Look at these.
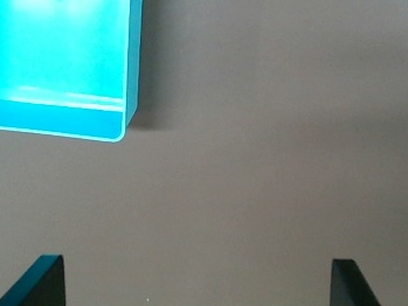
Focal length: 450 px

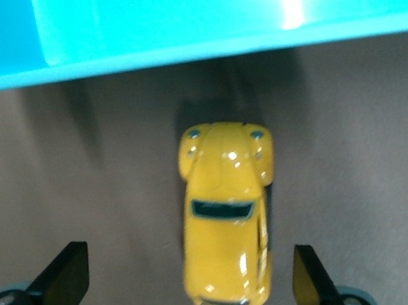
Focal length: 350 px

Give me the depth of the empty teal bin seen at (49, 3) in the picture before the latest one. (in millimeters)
602
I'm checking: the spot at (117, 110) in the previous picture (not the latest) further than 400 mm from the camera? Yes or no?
Yes
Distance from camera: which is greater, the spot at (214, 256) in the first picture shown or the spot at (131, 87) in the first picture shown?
spot at (214, 256) in the first picture shown
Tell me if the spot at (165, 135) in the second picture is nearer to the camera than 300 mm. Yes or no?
Yes
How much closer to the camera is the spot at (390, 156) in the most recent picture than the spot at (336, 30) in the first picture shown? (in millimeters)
397
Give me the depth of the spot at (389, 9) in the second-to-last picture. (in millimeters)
563
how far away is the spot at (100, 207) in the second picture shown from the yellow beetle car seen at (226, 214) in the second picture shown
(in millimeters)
86
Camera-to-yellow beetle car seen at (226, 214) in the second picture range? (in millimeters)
168
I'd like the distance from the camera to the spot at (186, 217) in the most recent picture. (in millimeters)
177
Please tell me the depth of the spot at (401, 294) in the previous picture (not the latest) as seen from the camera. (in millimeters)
689
